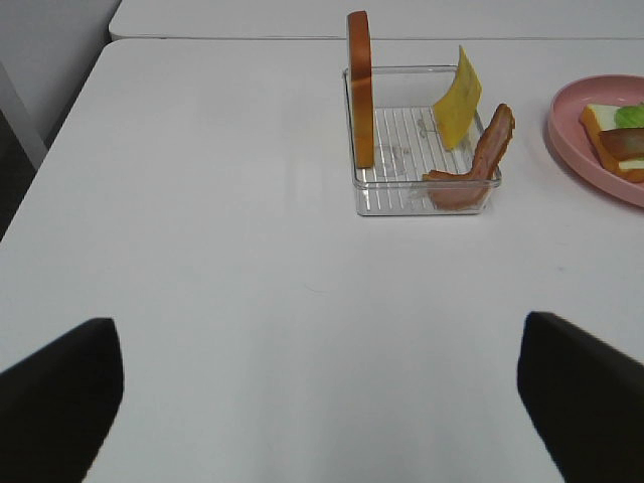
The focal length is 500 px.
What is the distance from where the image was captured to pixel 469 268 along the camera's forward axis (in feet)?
1.438

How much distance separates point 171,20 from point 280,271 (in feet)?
1.551

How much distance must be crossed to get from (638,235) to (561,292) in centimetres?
11.0

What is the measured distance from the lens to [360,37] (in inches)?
17.57

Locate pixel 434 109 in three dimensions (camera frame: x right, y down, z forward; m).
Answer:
(0.134, -0.130, 0.586)

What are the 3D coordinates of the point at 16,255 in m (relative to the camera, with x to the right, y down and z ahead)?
(-0.267, 0.031, 0.441)

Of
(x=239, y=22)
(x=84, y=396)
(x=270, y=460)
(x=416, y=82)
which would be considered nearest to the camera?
(x=84, y=396)

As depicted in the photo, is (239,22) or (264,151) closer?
(264,151)

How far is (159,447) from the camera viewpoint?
336mm

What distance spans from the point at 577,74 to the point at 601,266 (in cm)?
31.0

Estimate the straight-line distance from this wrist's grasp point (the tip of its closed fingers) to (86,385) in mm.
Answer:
51

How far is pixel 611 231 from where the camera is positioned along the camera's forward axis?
0.468 metres

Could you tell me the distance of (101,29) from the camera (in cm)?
70.3

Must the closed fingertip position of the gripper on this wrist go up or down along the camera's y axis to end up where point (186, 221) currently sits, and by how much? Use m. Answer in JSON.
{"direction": "up", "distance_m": 0.029}

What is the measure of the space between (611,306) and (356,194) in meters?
0.234

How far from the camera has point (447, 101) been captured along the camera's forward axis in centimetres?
56.3

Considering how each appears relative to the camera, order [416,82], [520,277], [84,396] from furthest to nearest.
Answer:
[416,82], [520,277], [84,396]

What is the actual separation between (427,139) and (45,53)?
447 millimetres

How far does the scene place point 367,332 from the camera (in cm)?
39.5

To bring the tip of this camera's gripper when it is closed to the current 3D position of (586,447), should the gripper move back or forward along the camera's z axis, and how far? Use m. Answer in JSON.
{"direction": "back", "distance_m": 0.025}

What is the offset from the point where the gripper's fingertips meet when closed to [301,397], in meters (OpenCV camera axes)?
(-0.013, 0.097, 0.238)

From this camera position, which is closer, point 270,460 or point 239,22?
point 270,460

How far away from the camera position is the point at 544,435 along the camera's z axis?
11.1 centimetres

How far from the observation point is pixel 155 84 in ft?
2.021

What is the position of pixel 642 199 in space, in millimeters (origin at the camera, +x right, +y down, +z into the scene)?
(301, -18, 468)

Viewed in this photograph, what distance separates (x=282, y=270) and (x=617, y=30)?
61.9cm

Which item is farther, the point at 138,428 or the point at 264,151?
the point at 264,151
